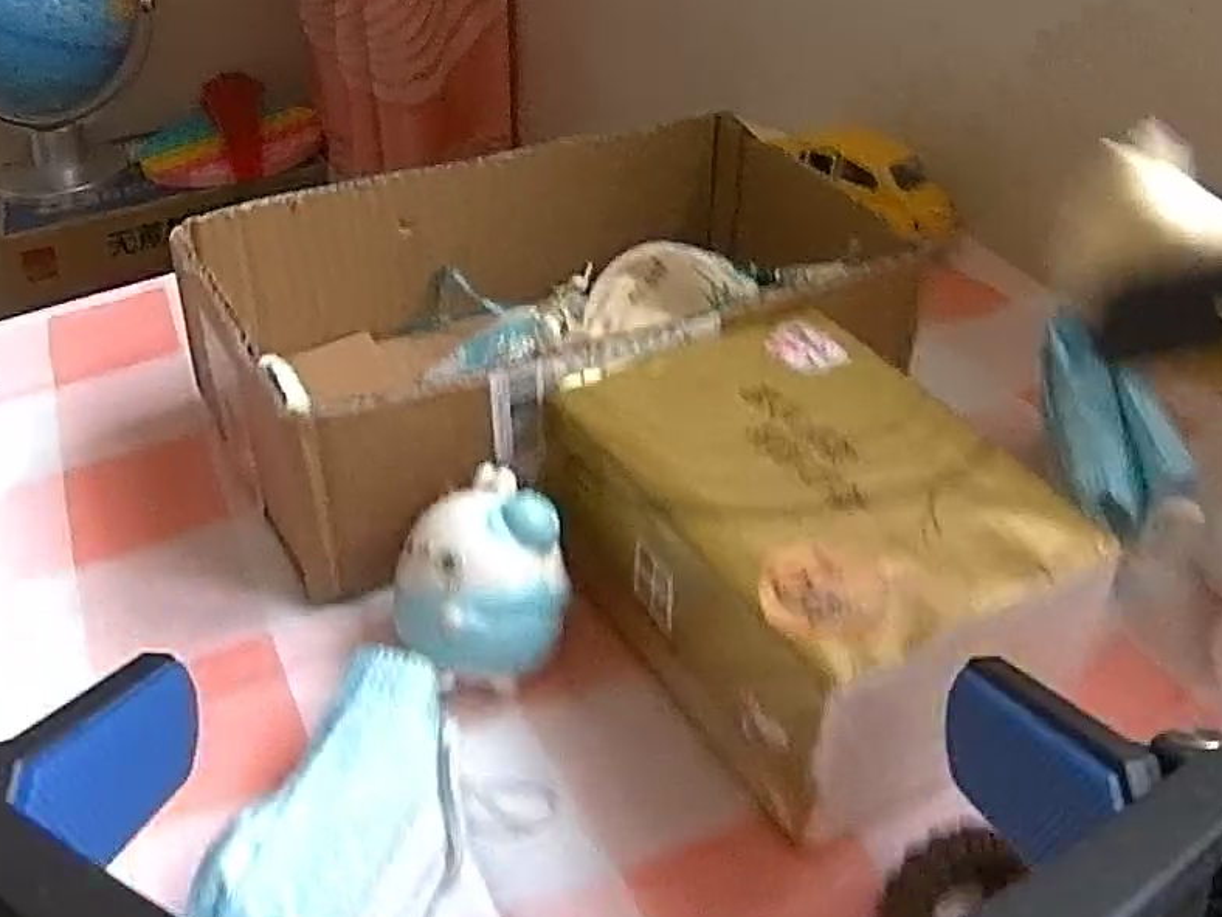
Input: What does the small white-and-blue plush toy measure across?
A. 2.1 cm
B. 4.4 cm
Output: B. 4.4 cm
Input: The small white-and-blue plush toy seen at 476,579 is how far from the cardboard box seen at 796,529?
A. 7.9 cm
B. 14.7 cm
C. 27.4 cm
Output: A. 7.9 cm
